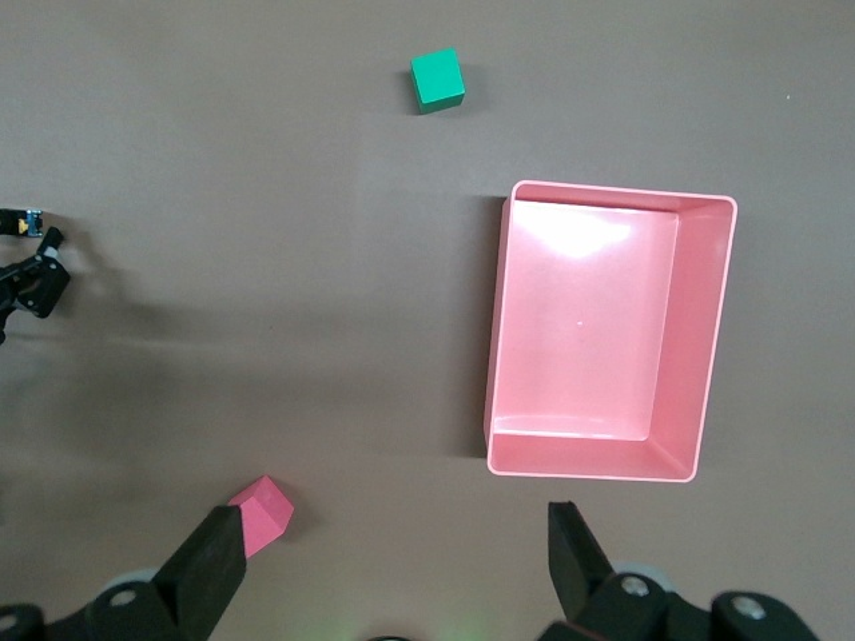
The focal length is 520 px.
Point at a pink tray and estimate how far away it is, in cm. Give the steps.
Location: (609, 281)
Opposite edges: (492, 325), (715, 343)
Size in pixels = √((715 − 492)² + (343 − 325)²) = 224 px
Real size ≈ 25.3 cm
Distance = focal length × real size / size in pixels = 520 × 25.3 / 224 = 58.7 cm
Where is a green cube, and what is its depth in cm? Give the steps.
Location: (437, 79)
Opposite edges: (414, 86), (461, 75)
Size in pixels = √((461 − 414)² + (86 − 75)²) = 48 px
Real size ≈ 5.2 cm
Distance = focal length × real size / size in pixels = 520 × 5.2 / 48 = 56.3 cm
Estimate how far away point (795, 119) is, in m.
0.62
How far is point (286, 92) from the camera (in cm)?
59.9
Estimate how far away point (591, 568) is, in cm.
11.4
